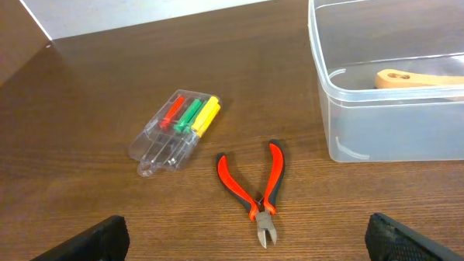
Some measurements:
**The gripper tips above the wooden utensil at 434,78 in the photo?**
no

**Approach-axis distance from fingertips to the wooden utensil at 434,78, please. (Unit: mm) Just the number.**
203

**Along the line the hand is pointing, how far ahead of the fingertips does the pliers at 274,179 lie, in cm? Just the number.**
12.7

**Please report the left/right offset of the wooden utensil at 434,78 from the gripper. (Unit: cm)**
right: 20.3

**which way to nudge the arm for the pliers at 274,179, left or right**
right

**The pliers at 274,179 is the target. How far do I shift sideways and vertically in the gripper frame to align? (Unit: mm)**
right: 25, then down: 67

